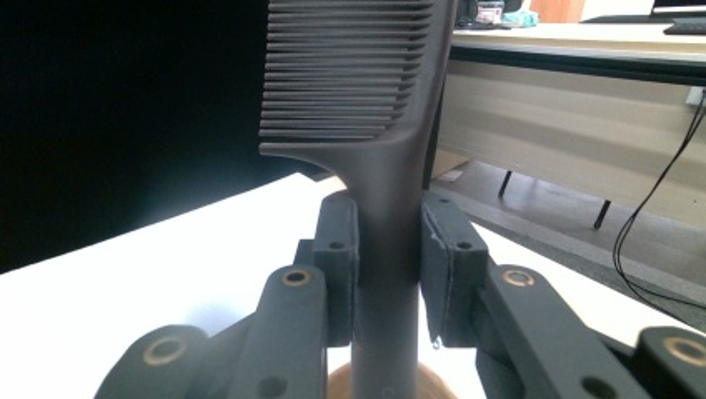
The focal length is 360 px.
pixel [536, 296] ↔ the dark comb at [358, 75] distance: 2.3 inches
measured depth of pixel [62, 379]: 9.4 inches
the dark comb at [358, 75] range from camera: 3.3 inches
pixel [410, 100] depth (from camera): 3.3 inches
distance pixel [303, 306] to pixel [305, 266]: 0.5 inches
